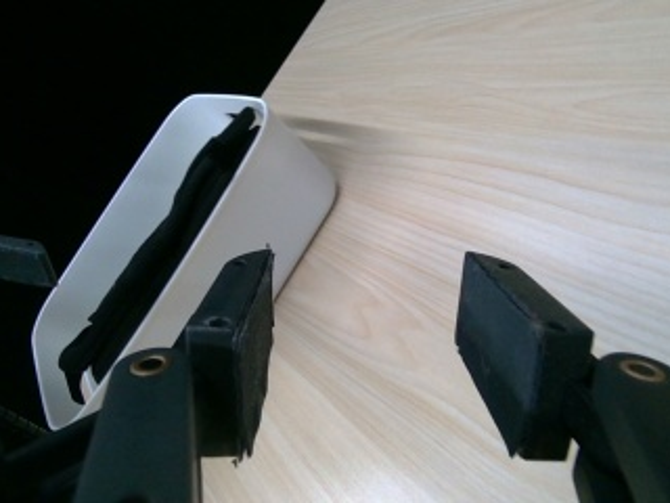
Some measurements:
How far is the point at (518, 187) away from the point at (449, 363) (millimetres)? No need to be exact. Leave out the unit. 113
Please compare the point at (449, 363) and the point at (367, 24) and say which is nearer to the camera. point at (449, 363)
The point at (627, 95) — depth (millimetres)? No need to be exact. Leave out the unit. 259
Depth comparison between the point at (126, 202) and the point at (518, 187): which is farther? point at (126, 202)
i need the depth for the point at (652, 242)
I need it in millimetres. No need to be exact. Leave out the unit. 217
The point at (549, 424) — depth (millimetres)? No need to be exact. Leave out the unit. 74
